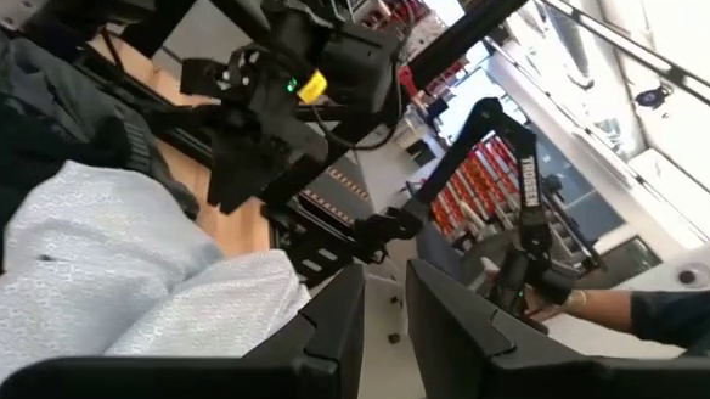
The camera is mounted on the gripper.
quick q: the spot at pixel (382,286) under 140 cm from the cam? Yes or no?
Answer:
No.
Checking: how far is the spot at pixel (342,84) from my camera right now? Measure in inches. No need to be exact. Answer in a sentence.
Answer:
The camera is separated from the spot at pixel (342,84) by 16 in.
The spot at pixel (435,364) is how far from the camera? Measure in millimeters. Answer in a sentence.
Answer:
The distance between the lens and the spot at pixel (435,364) is 79 mm.
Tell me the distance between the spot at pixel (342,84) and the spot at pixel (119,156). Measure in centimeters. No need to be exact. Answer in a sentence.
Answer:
The spot at pixel (342,84) and the spot at pixel (119,156) are 25 cm apart.
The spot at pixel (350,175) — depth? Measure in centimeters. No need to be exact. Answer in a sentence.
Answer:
The camera is separated from the spot at pixel (350,175) by 335 cm.
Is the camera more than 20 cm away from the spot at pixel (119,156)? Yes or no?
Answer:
Yes.
